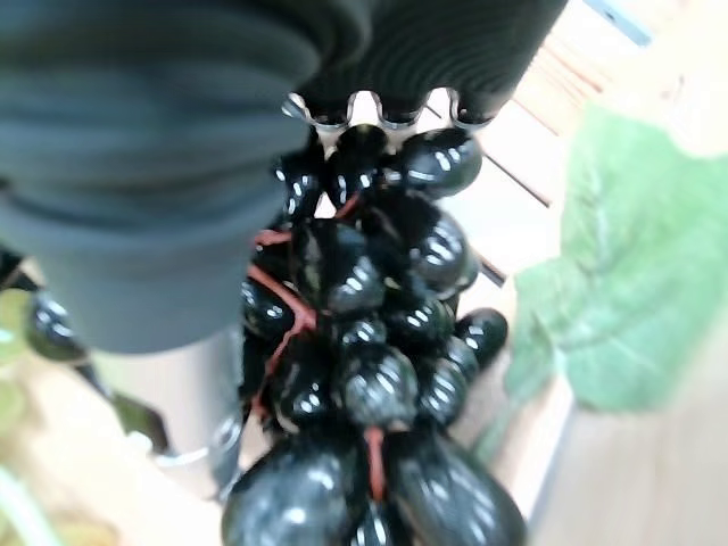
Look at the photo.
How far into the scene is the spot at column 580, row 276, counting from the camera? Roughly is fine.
18 cm

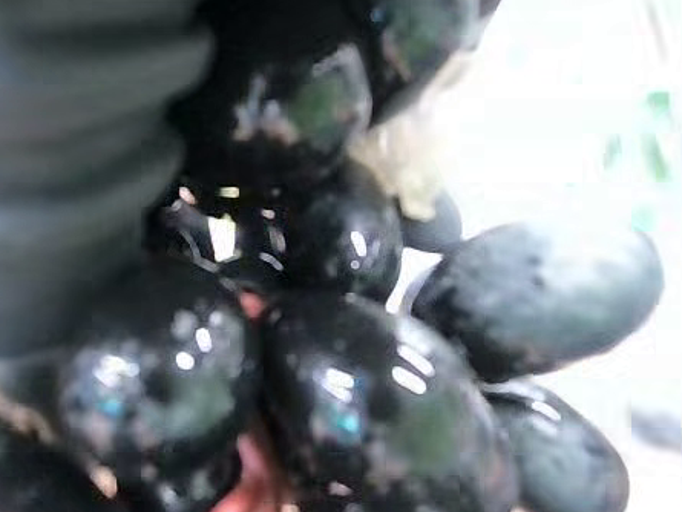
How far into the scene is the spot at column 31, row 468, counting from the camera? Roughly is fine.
5 cm

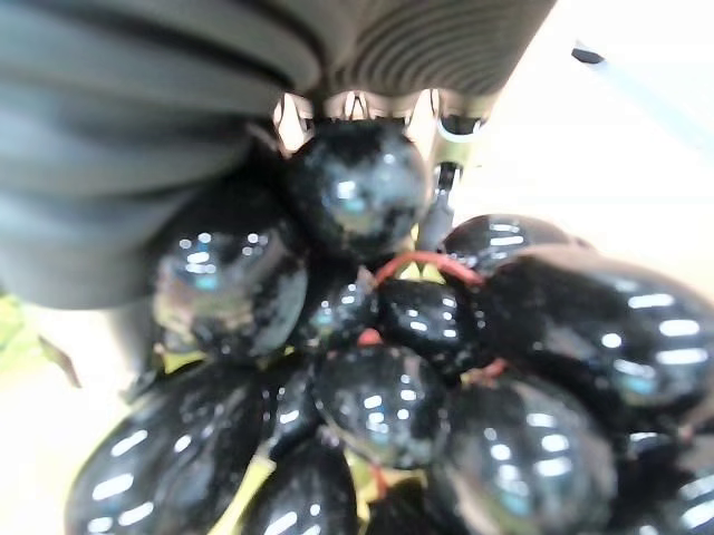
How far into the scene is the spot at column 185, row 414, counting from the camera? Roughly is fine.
6 cm

